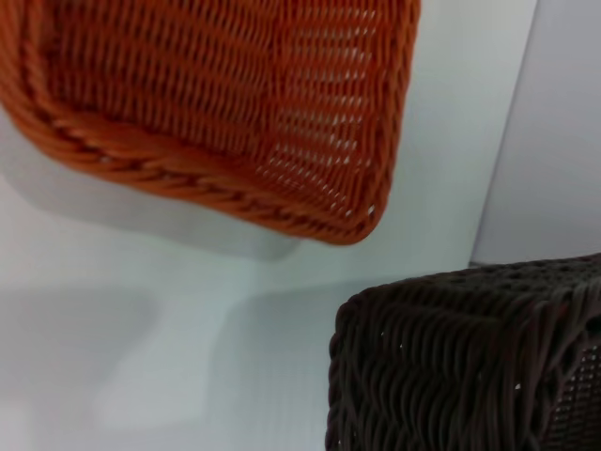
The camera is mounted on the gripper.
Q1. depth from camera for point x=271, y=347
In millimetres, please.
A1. 391

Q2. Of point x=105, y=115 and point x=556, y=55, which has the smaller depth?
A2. point x=105, y=115

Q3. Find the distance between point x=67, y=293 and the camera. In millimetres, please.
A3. 289

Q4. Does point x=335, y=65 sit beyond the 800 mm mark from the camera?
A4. no

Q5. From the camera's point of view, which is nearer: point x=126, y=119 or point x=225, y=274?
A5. point x=126, y=119

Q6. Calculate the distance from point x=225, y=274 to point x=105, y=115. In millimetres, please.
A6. 127

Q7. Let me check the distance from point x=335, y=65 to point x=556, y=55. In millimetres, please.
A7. 390

